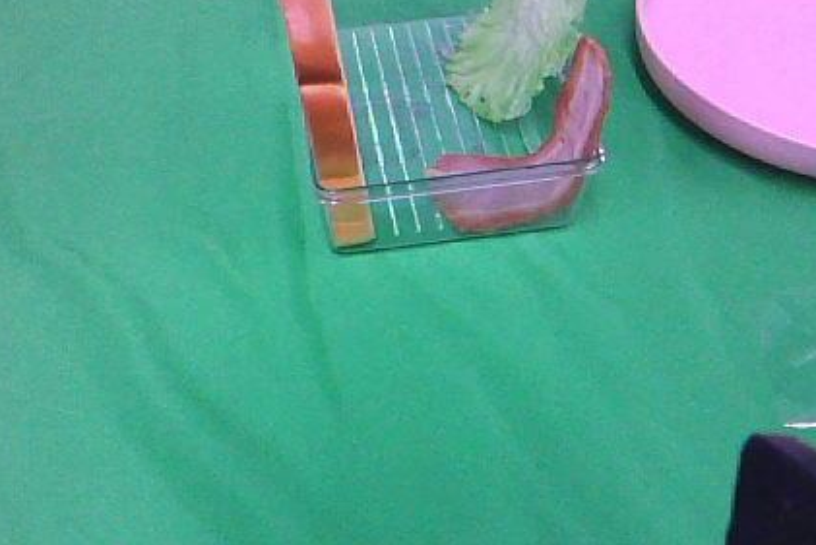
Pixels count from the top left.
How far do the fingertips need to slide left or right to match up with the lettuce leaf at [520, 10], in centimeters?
right: 9.3
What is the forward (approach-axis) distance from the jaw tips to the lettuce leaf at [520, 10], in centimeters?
39.9
